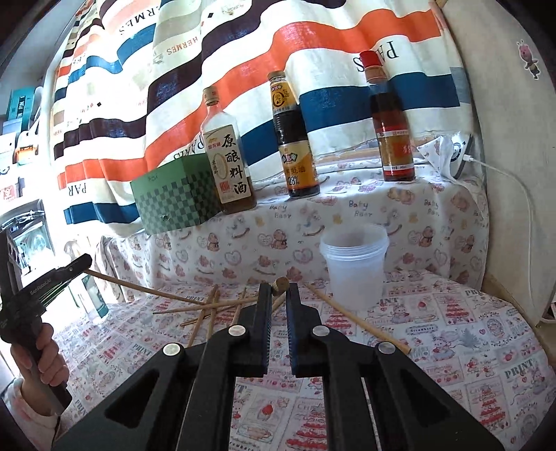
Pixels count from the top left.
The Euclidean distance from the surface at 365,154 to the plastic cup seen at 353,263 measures 30.0 cm.
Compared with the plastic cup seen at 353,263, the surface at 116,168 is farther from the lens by 19.8 cm.
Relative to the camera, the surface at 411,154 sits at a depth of 30.6 cm.
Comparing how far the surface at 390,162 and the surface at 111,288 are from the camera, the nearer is the surface at 390,162.
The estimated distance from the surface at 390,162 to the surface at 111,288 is 88.4 cm.
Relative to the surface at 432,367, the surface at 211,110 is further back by 20.0 cm.
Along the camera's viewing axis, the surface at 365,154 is 42.7 cm out.
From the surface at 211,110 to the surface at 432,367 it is 51.7 cm.
